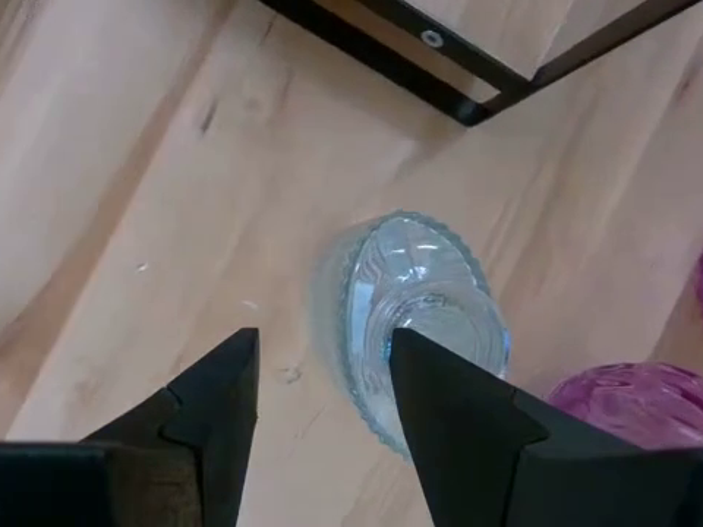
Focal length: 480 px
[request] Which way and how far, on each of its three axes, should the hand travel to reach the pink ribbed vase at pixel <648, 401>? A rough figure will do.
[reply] right 11 cm, down 4 cm and forward 4 cm
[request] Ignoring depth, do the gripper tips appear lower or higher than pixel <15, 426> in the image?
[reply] higher
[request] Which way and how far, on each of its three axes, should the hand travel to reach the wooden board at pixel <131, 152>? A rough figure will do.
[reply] left 7 cm, up 3 cm and forward 9 cm
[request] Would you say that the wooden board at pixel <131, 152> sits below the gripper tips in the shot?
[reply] no
